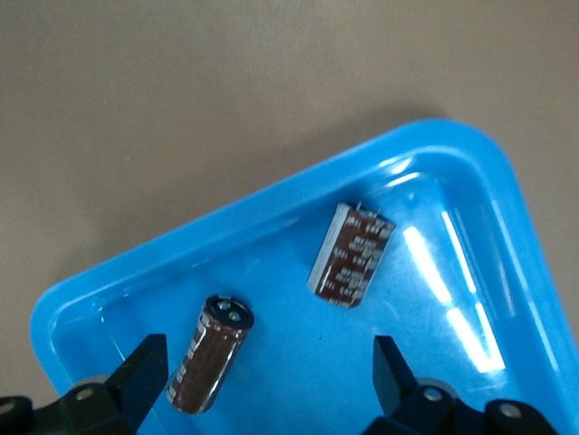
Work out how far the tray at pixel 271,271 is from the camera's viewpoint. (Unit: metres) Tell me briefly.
The camera is 0.197 meters from the tray at pixel 271,271.

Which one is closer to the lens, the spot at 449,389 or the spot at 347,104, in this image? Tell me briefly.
the spot at 449,389

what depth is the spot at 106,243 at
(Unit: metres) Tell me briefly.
0.210 meters.

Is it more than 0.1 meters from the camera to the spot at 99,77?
yes

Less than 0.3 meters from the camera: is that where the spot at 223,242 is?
yes

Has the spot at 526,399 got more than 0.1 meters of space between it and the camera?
yes

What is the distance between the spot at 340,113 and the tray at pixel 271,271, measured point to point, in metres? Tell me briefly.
Best guess: 0.092 meters.

